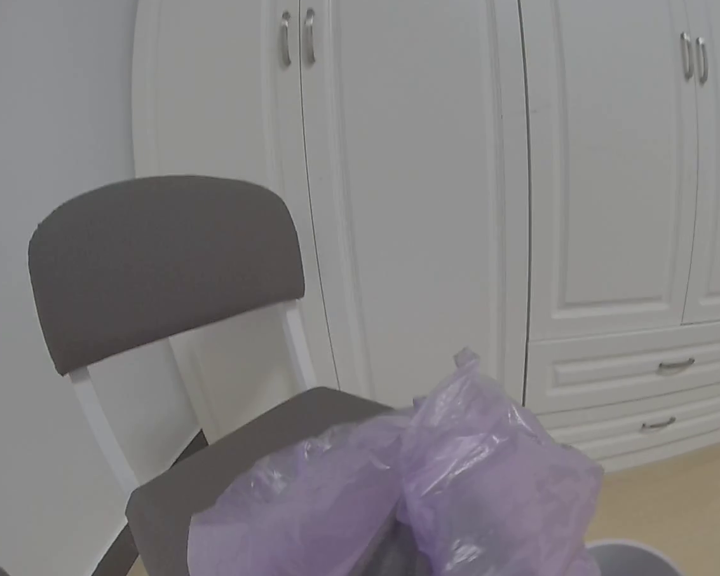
**Question:** How far into the scene is the spot at pixel column 405, row 191, counting from the camera? Roughly is fine.
**Answer:** about 57cm

**Question:** I'm checking: the spot at pixel column 295, row 278 further than 100cm from the camera? Reply YES or NO.
**Answer:** NO

**Question:** Give the 3D distance separating the spot at pixel column 701, row 201 and the spot at pixel column 584, row 254. Roughly is fine.
**Answer:** about 32cm

**Question:** Depth of the spot at pixel column 603, row 398 from the viewer? Roughly is fine.
**Answer:** about 59cm

**Question:** Would you say the spot at pixel column 684, row 193 sits under 88cm away from the camera? Reply YES or NO.
**Answer:** YES

